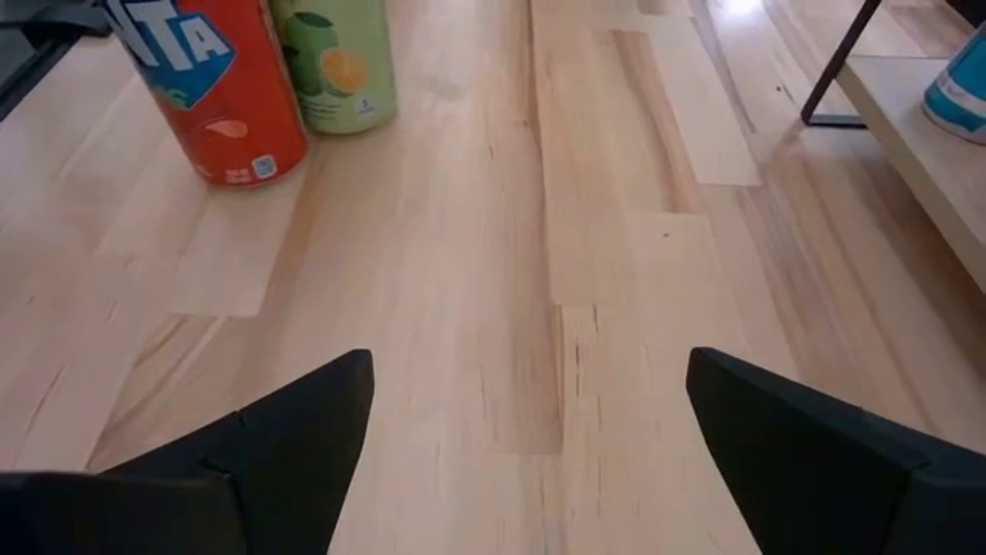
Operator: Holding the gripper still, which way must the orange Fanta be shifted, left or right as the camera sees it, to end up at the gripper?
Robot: Right.
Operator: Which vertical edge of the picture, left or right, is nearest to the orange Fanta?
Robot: Left.
